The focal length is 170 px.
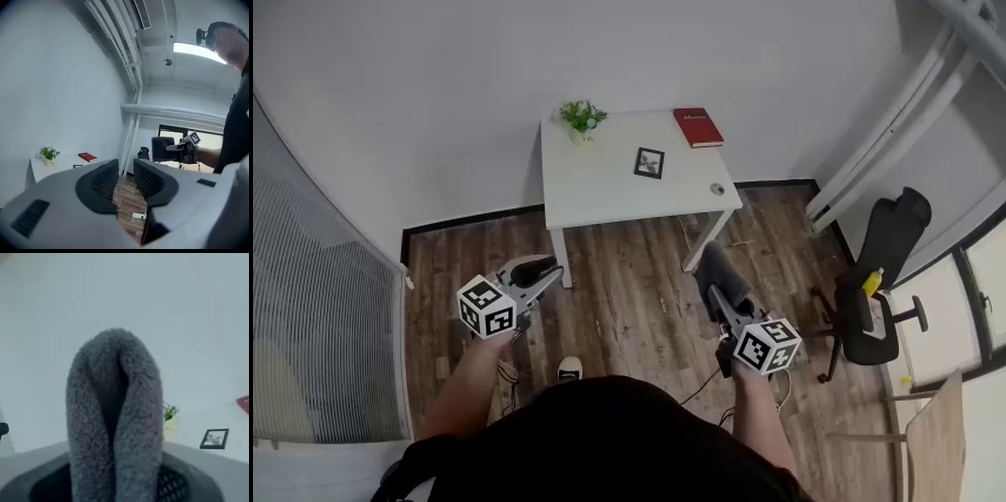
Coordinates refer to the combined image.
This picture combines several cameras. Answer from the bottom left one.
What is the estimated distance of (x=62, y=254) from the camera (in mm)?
1153

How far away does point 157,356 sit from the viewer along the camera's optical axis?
44.56 inches

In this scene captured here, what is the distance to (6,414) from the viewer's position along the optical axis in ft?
4.423

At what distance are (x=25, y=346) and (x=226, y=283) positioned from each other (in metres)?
1.668

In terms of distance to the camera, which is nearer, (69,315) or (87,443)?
(87,443)

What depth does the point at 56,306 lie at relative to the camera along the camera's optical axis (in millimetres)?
1248

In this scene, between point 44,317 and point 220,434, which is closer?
point 220,434

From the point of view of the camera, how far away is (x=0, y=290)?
140.9 cm

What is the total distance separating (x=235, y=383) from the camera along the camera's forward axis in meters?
1.018

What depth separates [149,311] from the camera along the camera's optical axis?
1.076 meters

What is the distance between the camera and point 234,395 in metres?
1.035

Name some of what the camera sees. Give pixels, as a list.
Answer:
- folded grey fuzzy cloth (115, 405)

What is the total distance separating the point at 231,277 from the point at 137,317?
2.199 ft

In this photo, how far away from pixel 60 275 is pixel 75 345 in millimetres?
599

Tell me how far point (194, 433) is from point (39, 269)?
5.577ft

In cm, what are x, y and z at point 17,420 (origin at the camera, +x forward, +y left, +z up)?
(153.6, 103.7, -44.5)

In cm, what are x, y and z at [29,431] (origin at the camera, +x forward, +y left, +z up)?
(153.5, 90.8, -54.4)

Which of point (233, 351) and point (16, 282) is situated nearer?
point (233, 351)
